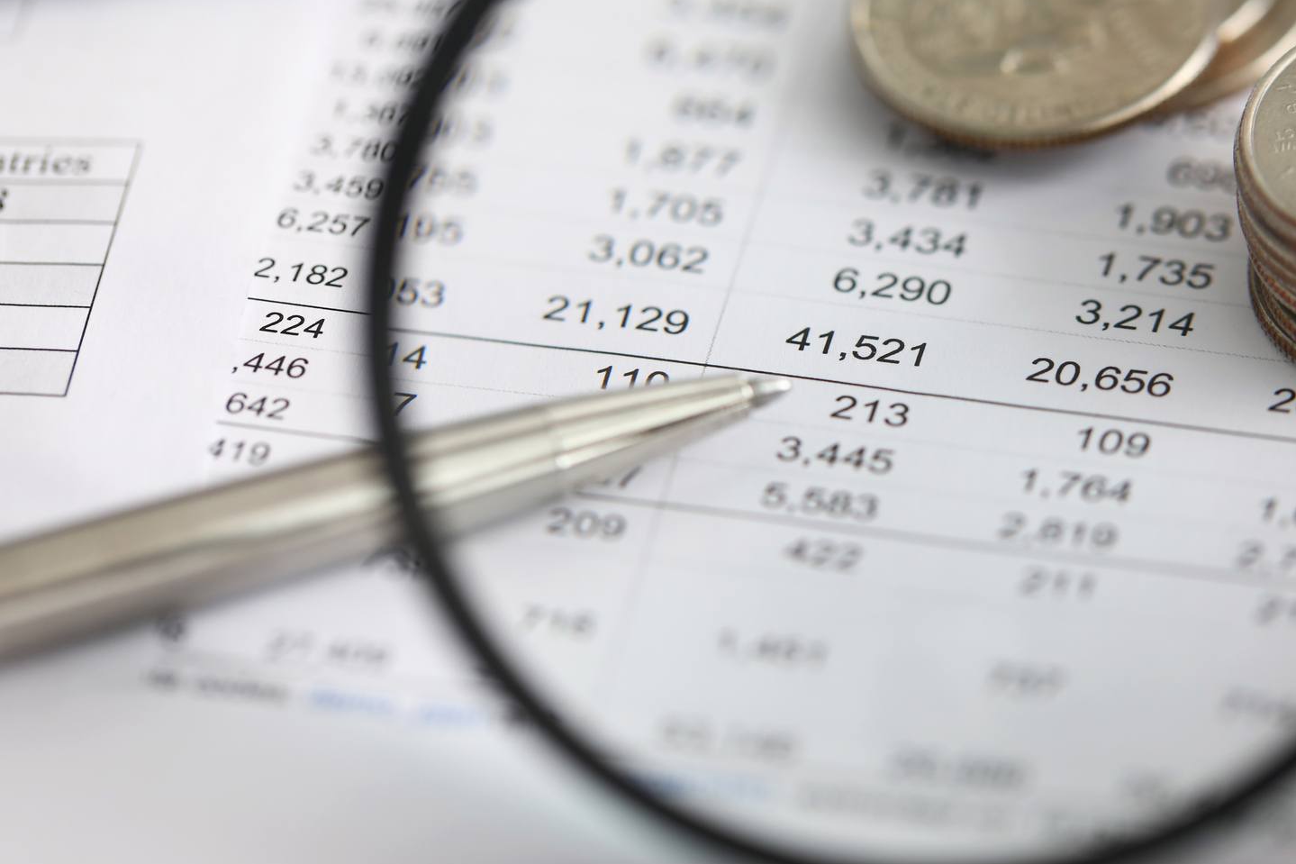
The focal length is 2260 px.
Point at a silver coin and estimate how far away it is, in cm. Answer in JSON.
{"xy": [1031, 13], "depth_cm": 15.1}
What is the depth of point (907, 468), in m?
0.136
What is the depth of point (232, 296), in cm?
14.6
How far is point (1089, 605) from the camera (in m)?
0.130
